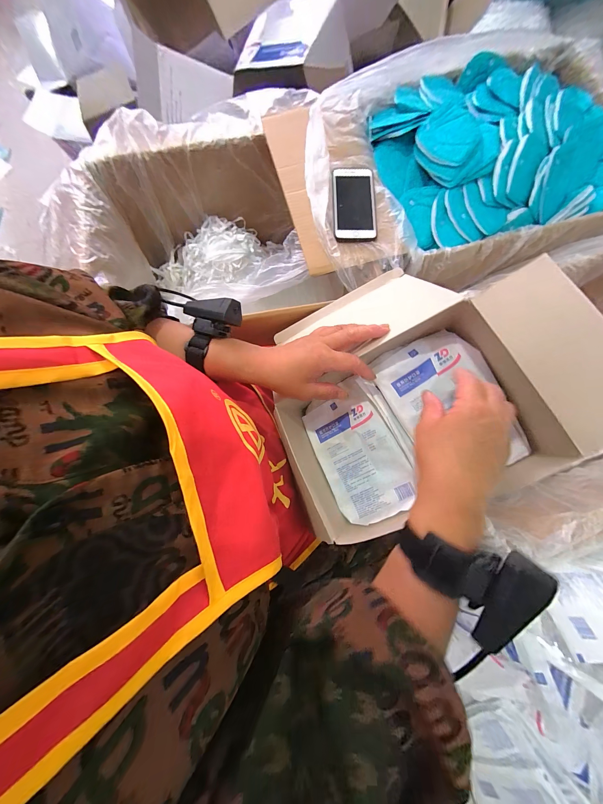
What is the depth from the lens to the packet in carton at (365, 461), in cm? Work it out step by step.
Opposite edges: (348, 380), (406, 511)
Real size across the line of sight ~ 21.1 cm
Size in the image = sqrt((406 - 348)**2 + (511 - 380)**2) = 143 px
Focal length ~ 260 px
Distance = focal length * real size / size in the image = 260 * 21.1 / 143 = 38.4 cm
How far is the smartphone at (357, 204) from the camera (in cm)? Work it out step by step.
Opposite edges: (352, 167), (354, 242)
Real size across the line of sight ~ 14.3 cm
Size in the image = sqrt((354 - 352)**2 + (242 - 167)**2) = 75 px
Distance = focal length * real size / size in the image = 260 * 14.3 / 75 = 49.6 cm
